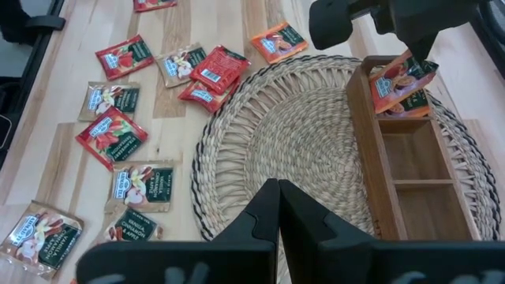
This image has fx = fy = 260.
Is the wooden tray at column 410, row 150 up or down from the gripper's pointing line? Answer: down
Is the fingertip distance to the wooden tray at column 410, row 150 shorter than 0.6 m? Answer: yes
